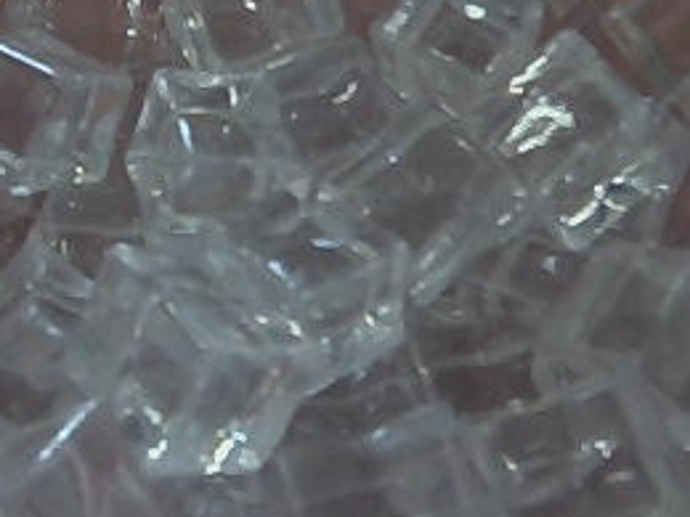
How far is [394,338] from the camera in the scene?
0.609 feet

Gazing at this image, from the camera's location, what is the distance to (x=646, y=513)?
6.47 inches

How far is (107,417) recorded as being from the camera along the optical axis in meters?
0.17

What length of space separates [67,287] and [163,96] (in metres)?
0.04

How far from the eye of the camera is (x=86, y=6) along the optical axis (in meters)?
0.24

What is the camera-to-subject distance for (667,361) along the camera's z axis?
0.18 meters

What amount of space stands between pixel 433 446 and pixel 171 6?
4.25 inches

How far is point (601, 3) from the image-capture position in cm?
23.5

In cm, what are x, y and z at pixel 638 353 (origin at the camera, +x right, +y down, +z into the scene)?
(4.3, 1.4, 18.3)

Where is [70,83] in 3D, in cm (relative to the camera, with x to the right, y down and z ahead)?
(-5.1, -3.3, 22.7)

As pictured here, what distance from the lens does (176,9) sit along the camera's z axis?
0.775 feet

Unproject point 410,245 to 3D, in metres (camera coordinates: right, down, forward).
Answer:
(0.011, -0.002, 0.201)

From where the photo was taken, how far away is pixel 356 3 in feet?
0.81

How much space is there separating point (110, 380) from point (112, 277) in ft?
0.07

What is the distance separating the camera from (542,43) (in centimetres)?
23.3
